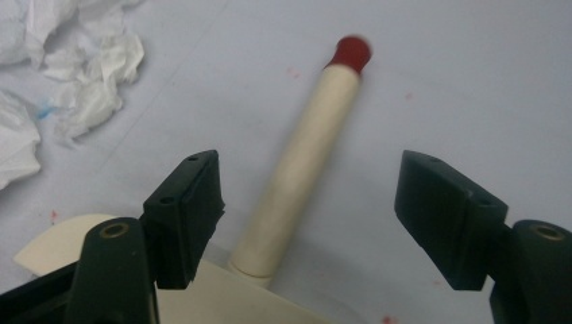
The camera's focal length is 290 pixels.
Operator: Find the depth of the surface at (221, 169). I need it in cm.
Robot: 15 cm
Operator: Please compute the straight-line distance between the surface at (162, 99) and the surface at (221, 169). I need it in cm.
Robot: 6 cm
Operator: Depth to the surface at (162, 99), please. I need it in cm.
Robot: 16 cm
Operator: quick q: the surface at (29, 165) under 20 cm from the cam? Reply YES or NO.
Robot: YES
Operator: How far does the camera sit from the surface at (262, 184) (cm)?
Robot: 15 cm
